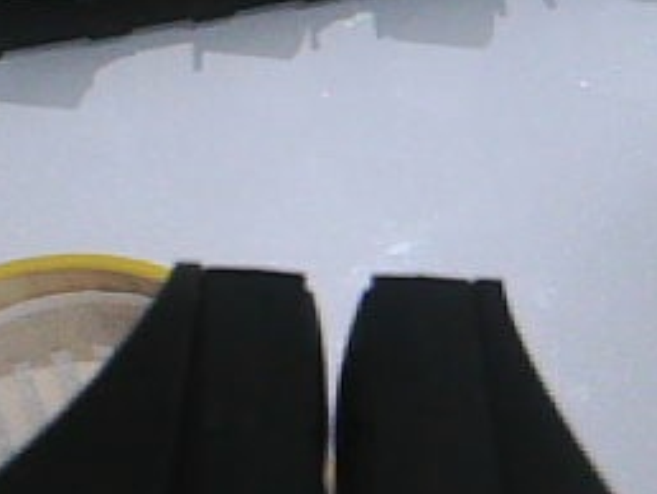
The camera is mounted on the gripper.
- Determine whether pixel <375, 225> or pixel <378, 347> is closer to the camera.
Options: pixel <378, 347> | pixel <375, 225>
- pixel <378, 347>
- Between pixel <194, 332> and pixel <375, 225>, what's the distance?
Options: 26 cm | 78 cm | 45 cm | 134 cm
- 45 cm
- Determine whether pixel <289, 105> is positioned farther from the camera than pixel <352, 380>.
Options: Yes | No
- Yes
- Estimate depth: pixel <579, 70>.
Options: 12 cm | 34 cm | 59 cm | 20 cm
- 59 cm
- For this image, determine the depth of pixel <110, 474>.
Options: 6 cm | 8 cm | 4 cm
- 8 cm
